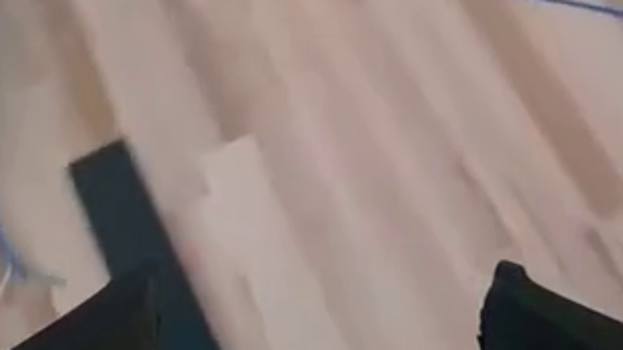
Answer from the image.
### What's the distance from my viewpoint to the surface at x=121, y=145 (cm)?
47.1 cm or so.

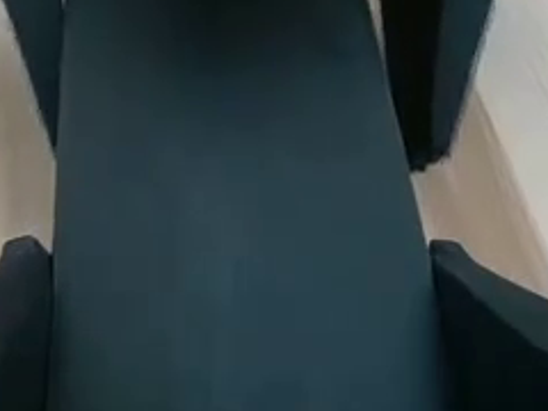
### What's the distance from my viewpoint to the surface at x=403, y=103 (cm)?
15.0 cm or so.

